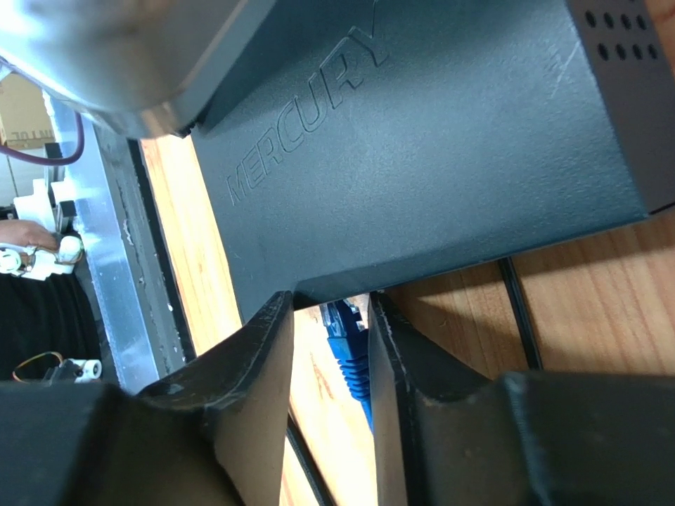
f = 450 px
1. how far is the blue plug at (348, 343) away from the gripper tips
0.6 in
